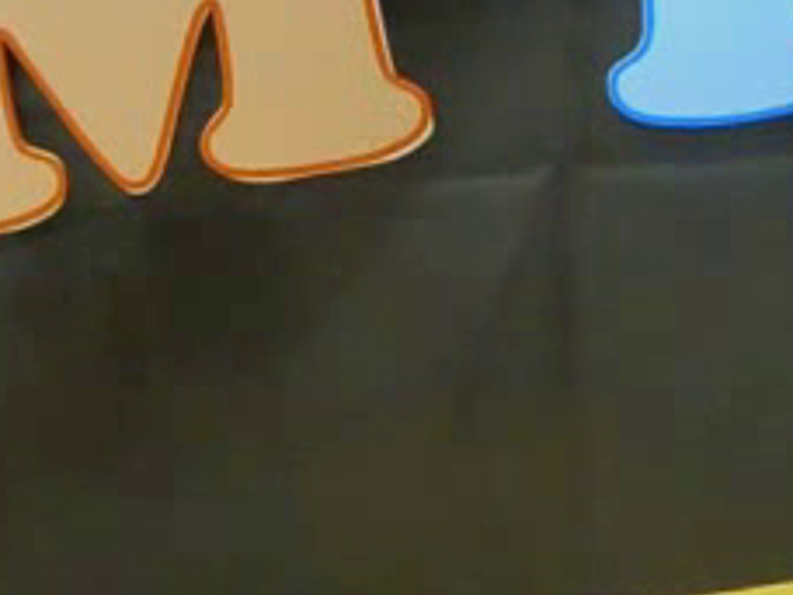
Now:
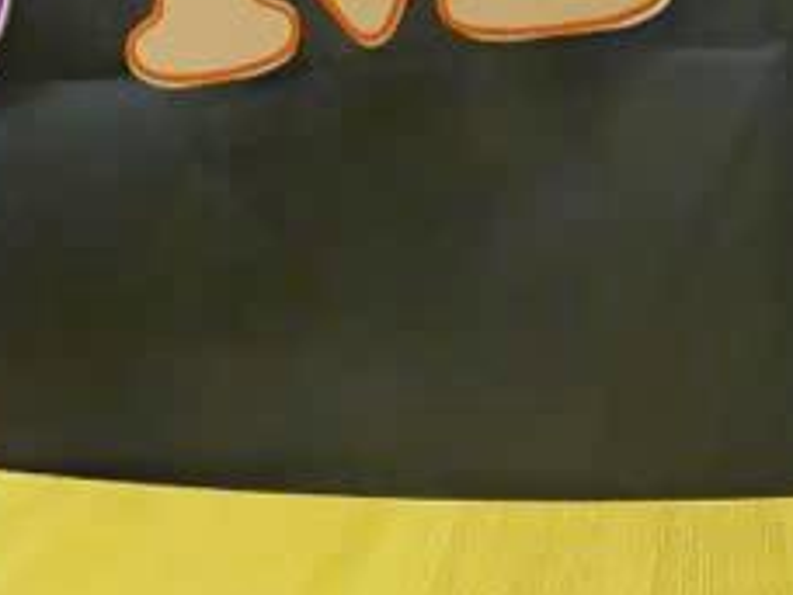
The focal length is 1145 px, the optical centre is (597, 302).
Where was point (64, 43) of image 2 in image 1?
out of view
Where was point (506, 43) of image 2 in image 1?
[271, 183]
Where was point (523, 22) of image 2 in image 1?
[286, 163]
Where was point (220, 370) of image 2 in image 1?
[18, 522]
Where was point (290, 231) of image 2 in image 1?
[72, 380]
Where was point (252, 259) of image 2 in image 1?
[37, 410]
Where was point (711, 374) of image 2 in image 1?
[502, 497]
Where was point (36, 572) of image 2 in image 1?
out of view
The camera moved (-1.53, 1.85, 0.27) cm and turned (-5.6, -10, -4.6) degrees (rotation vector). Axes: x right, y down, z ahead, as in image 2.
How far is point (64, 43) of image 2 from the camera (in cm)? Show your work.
Same point in image 1: out of view, so can't triangulate
Estimated depth ~ 71.0 cm
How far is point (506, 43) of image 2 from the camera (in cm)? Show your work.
Same point in image 1: (271, 183)
Lens distortion: too large to triangulate
Estimated depth ~ 69.9 cm
